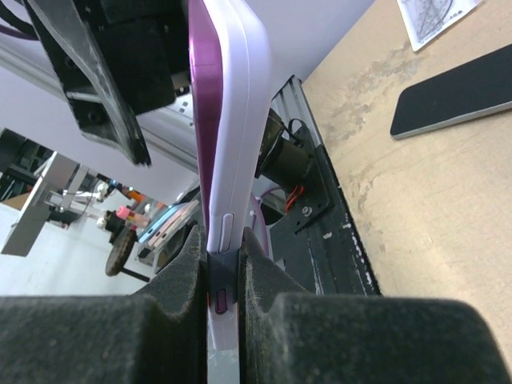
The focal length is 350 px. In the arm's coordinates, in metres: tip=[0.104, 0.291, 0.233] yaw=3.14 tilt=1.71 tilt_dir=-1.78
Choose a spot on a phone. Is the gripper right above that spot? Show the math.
Phone: pixel (500, 82)
Spot straight below the gripper: (502, 374)
Gap right in the image: about 0.141 m
Gap up in the image: about 0.199 m
Image right, in the arm's axes = (cos(yaw), sin(yaw)) = (cos(3.14), sin(3.14)) = (-1.000, 0.002)
Image up, in the arm's axes = (-sin(yaw), cos(yaw)) = (-0.002, -1.000)
Move = gap right * image right + gap up * image up = 0.141 * (-1.000, 0.002) + 0.199 * (-0.002, -1.000) = (-0.141, -0.199) m
Target = tip + move = (0.104, 0.291) + (-0.141, -0.199) = (-0.037, 0.092) m
Length of the move = sqrt((-0.141)^2 + (-0.199)^2) = 0.244 m
Lined up (within 0.02 m)? 0.244 >= 0.02, so no
